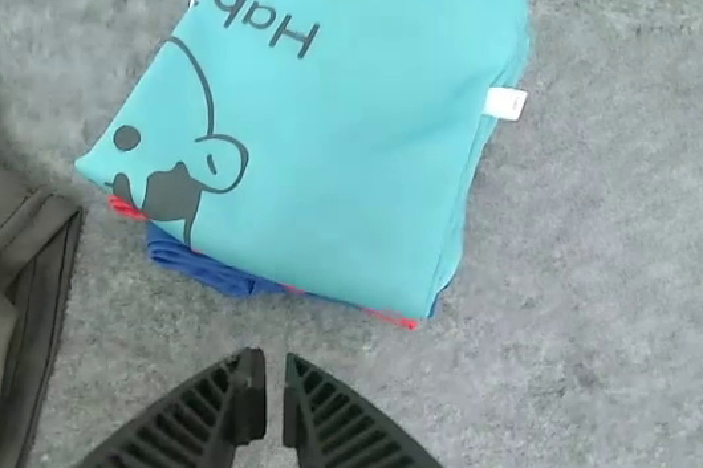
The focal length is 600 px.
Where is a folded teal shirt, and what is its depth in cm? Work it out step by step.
Location: (336, 126)
Edge pixels: (161, 46), (474, 173)
Apparent size = sqrt((474 - 161)^2 + (173 - 46)^2) = 338 px
Physical size: about 13.5 cm
Depth = focal length * physical size / apparent size = 600 * 13.5 / 338 = 24.0 cm
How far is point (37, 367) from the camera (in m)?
0.264
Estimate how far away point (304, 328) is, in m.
0.291
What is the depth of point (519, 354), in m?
0.317
